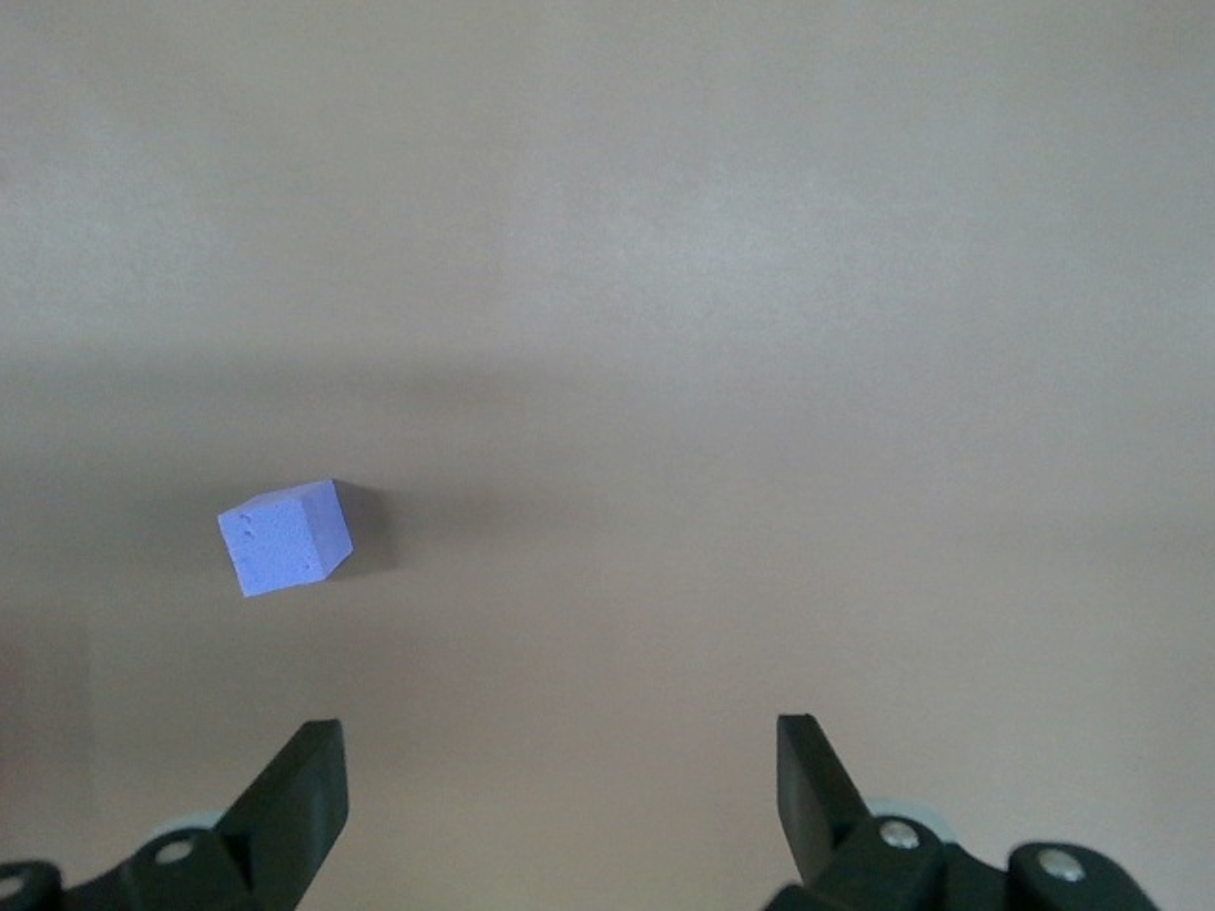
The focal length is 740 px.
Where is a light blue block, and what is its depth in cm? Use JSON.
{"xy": [289, 536], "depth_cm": 49.5}
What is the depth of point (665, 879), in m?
0.634
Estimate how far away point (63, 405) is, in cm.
53.9
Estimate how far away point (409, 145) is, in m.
0.508
